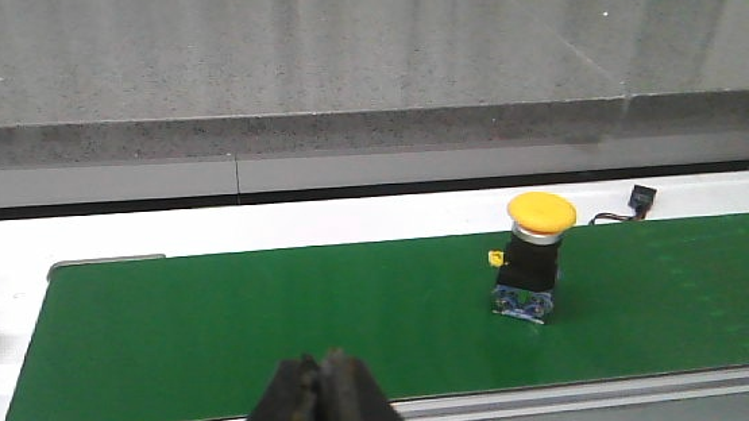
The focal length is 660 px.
To stack the green conveyor belt located at (172,340) on top of the yellow button located at (540,212), which way across the picture must the green conveyor belt located at (172,340) be moved, left or right?
Answer:
right
In standard image coordinates, where y grows downward, which of the green conveyor belt located at (172,340) or the yellow button located at (540,212) has the larger y value?
Answer:
the green conveyor belt
If this photo were rotated a quarter turn anticlockwise, which part would the yellow button located at (540,212) end up in, bottom or top?
Answer:
top
